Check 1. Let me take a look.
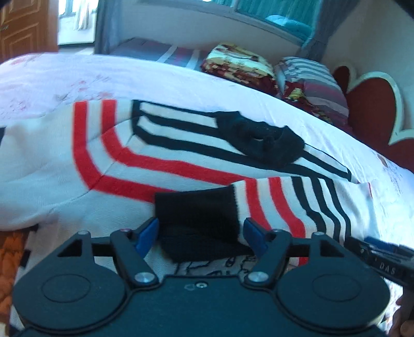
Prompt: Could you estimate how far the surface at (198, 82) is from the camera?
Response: 36.7 centimeters

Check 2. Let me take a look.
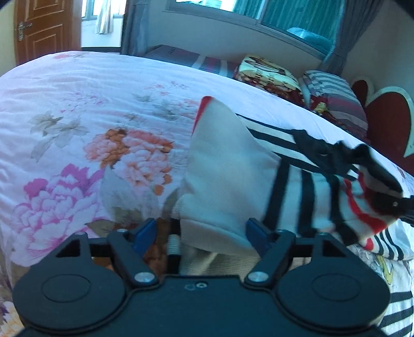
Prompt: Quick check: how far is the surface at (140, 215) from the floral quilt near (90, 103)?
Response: 21.5 centimeters

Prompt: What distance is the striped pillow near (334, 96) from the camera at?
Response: 106.3 centimeters

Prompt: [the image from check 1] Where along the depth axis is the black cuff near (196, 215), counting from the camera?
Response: 16.5 centimeters

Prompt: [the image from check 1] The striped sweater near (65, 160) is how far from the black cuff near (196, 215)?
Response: 14.9 centimeters

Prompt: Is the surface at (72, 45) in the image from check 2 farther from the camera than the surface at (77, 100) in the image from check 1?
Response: yes

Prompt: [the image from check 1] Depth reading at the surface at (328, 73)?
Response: 114.3 centimeters

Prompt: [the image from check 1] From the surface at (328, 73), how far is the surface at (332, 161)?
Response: 139.2 centimeters

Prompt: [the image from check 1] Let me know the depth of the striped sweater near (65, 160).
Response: 16.7 centimeters

